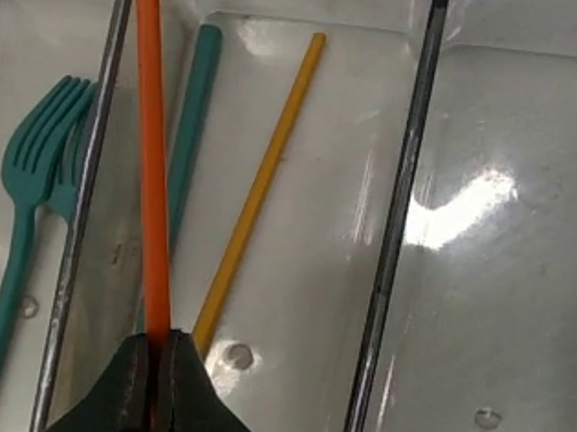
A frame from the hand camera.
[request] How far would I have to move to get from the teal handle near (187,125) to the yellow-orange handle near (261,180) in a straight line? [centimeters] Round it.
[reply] About 3 cm apart.
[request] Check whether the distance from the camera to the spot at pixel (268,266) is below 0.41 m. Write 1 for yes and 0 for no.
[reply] 1
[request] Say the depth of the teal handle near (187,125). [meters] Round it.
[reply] Roughly 0.24 m from the viewpoint.
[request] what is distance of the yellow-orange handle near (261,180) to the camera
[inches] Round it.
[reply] Close to 9 in.
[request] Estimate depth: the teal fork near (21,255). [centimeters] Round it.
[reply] About 24 cm.
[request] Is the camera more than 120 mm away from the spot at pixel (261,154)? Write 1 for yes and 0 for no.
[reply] 1
